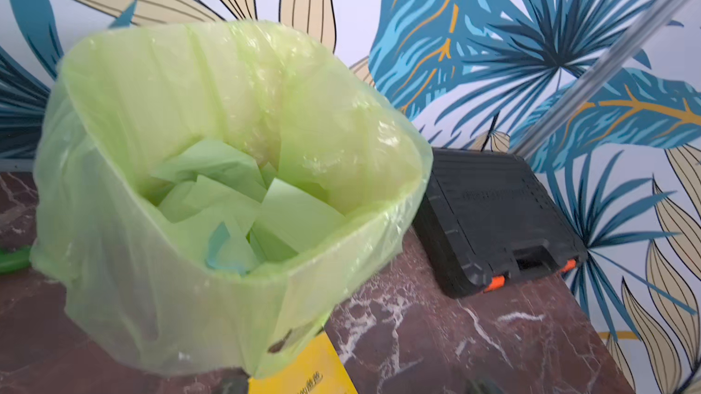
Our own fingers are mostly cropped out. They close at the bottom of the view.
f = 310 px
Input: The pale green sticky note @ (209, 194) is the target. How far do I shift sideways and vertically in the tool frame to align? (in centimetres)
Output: 14.7 to the left, 4.1 down
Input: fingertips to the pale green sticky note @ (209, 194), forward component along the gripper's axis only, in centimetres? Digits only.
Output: 22.6
